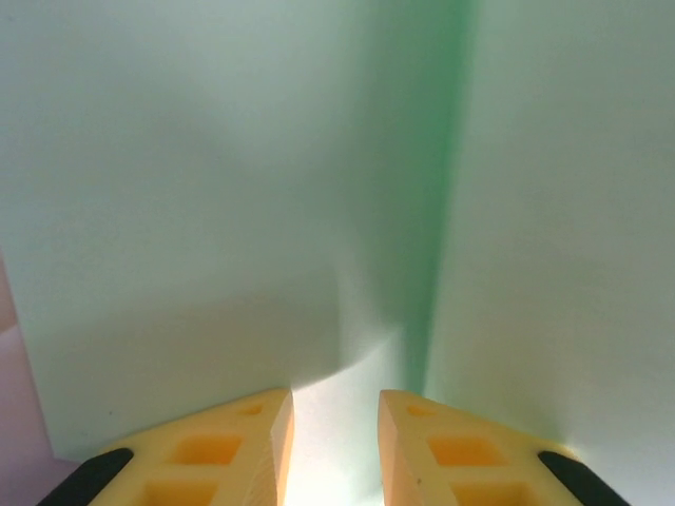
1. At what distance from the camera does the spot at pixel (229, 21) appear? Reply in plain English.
That's 5.7 centimeters.
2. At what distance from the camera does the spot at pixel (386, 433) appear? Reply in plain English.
That's 8.0 centimeters.
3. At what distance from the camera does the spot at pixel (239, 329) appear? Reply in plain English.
That's 7.5 centimeters.
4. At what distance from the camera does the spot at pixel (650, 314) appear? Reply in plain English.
That's 6.2 centimeters.
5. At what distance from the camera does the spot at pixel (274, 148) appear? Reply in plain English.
That's 6.8 centimeters.
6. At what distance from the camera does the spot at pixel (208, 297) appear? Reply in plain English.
That's 7.0 centimeters.
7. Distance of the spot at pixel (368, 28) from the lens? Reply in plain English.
Roughly 7.1 centimeters.
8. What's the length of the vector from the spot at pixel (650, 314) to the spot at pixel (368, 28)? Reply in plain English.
About 6.4 centimeters.
